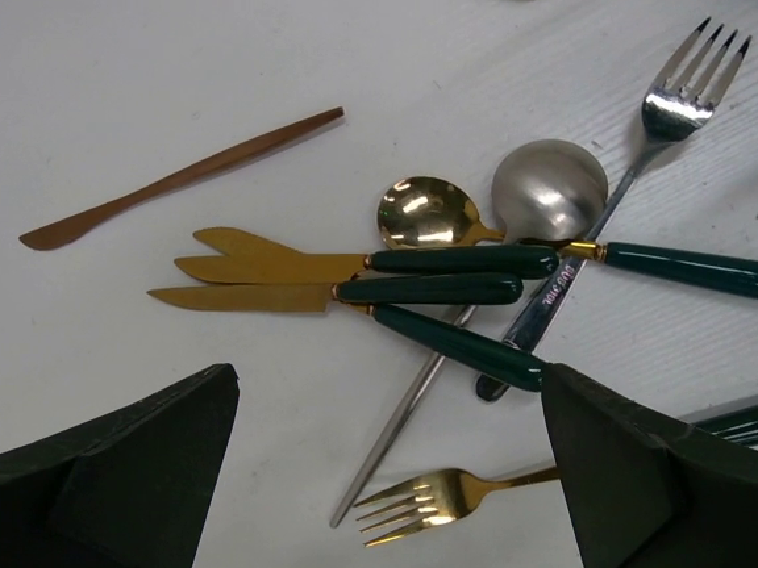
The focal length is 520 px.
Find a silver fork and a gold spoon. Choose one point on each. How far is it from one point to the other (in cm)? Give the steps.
Silver fork: at (678, 107), depth: about 20.6 cm
Gold spoon: at (425, 212), depth: about 22.5 cm
Offset across the image: about 10.9 cm
Depth offset = 22.5 - 20.6 = 1.9 cm
Distance = sqrt(offset across the image^2 + depth offset^2) = sqrt(10.9^2 + 1.9^2) = 11.1 cm
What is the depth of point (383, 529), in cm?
24.2
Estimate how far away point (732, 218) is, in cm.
21.3
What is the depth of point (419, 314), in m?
0.226
